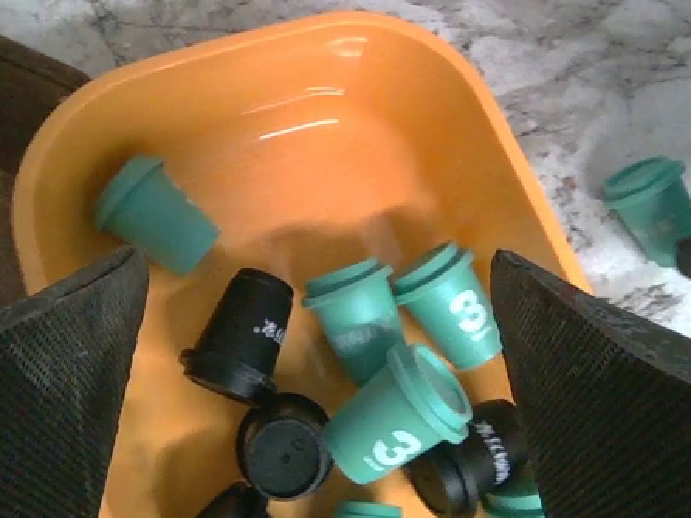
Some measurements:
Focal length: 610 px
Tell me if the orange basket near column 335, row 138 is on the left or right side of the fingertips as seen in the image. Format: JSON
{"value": "right"}
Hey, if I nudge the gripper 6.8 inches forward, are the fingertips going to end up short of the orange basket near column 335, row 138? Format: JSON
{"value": false}
